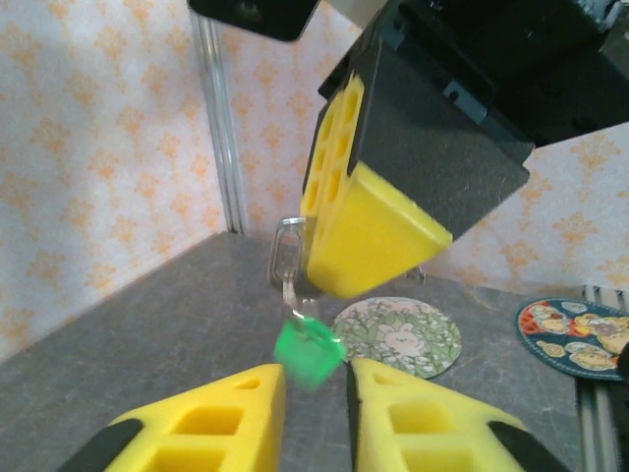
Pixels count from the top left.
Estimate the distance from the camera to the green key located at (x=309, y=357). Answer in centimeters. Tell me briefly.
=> Approximately 11.9 centimeters.
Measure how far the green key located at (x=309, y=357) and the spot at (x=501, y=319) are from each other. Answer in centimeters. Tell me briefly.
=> 54.1 centimeters or so.
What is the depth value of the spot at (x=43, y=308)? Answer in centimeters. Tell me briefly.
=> Somewhere near 61.3 centimeters.
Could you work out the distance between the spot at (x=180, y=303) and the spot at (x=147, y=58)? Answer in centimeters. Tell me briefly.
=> Around 44.7 centimeters, point to point.
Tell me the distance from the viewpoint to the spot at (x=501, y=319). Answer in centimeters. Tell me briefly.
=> Maybe 57.1 centimeters.
